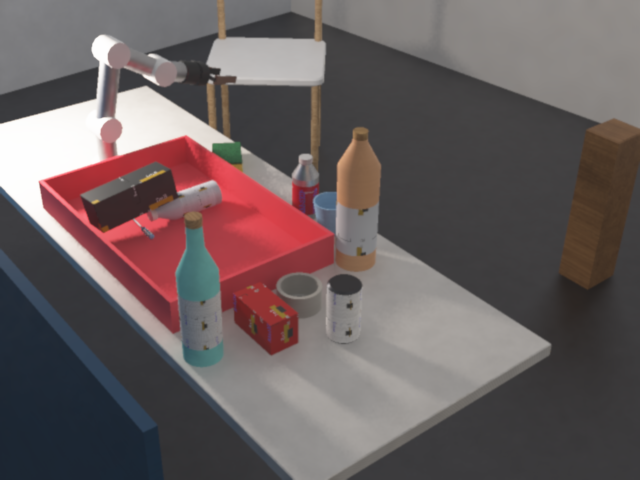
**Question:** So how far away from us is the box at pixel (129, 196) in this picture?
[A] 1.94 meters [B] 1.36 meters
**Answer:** A

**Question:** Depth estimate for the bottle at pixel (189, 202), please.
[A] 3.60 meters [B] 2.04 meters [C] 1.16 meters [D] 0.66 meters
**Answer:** B

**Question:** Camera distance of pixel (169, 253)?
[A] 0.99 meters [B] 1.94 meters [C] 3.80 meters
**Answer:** B

